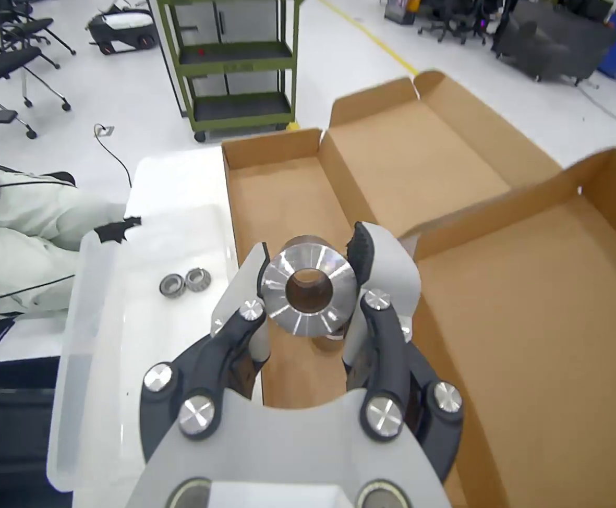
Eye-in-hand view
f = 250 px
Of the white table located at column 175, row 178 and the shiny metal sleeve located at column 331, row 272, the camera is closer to the shiny metal sleeve.
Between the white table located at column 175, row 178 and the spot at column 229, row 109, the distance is 126 cm.
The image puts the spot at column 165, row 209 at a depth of 48 cm.
